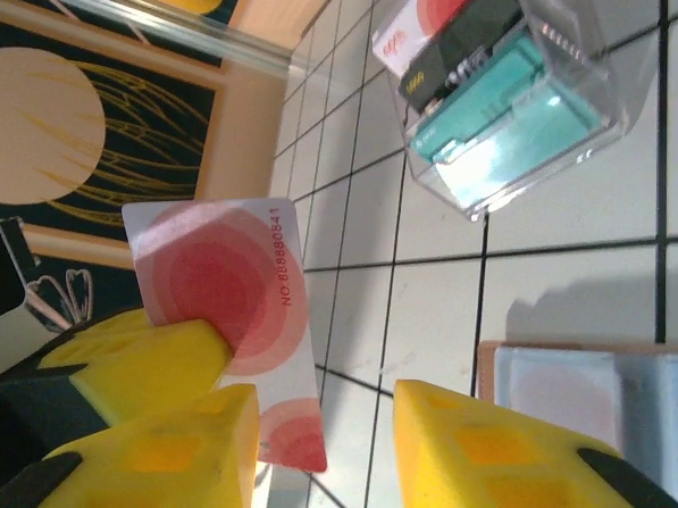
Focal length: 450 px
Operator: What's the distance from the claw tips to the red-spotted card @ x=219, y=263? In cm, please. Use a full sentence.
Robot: The distance from the fingertips to the red-spotted card @ x=219, y=263 is 5.0 centimetres.
